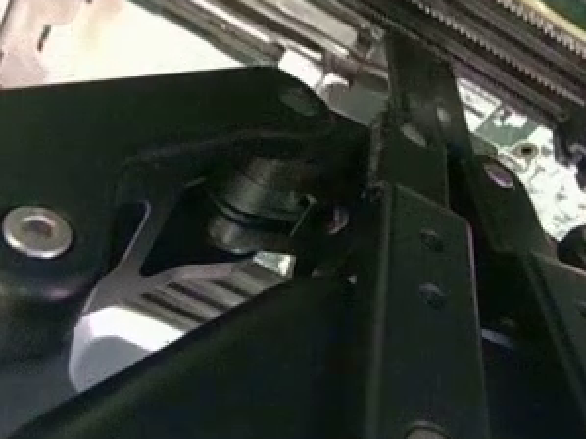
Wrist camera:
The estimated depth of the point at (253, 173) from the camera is 0.106 meters.
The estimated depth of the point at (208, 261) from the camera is 0.109 meters.
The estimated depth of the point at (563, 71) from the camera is 0.155 meters.
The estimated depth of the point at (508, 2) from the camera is 0.149 meters.
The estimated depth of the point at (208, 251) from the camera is 0.109 meters.
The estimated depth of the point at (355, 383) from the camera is 0.072 meters.
